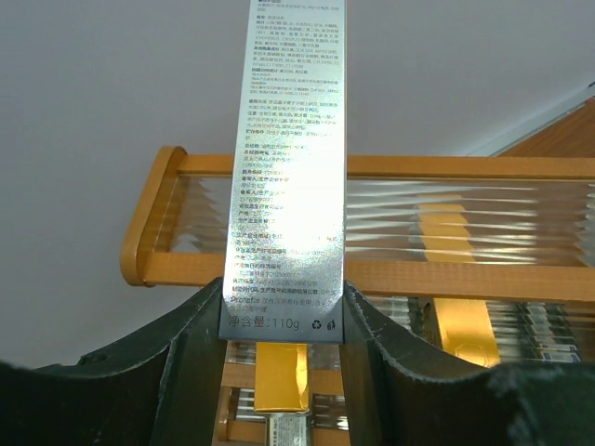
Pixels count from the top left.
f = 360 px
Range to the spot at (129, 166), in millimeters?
Roughly 302 millimeters.

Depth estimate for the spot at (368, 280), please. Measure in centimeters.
Around 21.1 centimeters.

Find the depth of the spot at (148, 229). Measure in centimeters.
About 23.0 centimeters from the camera.

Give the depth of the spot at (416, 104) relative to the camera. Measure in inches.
17.8 inches or so.

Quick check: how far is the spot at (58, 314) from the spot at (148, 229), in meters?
Around 0.247 meters, point to point.

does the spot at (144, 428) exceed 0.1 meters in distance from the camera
no

